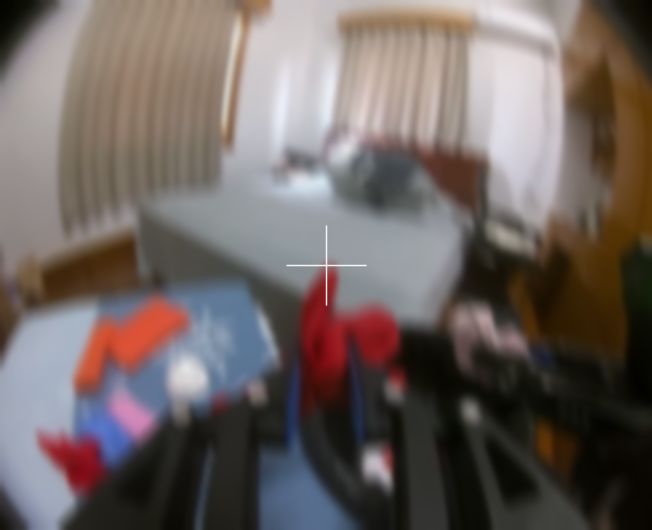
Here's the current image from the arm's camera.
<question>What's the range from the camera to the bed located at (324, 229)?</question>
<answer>1.061 m, roughly.</answer>
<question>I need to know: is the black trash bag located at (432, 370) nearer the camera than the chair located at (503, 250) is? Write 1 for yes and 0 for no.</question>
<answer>1</answer>
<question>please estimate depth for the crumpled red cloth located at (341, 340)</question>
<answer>0.108 m.</answer>
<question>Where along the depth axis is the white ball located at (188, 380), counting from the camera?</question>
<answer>That's 0.242 m.</answer>
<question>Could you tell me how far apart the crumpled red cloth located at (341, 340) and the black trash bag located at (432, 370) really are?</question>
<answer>Approximately 0.379 m.</answer>
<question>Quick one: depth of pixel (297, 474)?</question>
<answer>Roughly 0.190 m from the viewpoint.</answer>
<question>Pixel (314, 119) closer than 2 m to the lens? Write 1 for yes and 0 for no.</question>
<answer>0</answer>
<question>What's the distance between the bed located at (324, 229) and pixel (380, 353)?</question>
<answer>About 0.955 m.</answer>
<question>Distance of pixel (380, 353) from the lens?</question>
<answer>It's about 0.128 m away.</answer>
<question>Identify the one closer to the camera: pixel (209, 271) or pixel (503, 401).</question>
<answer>Looks like pixel (503, 401).</answer>
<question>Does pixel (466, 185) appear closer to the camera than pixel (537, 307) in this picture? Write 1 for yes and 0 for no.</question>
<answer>0</answer>
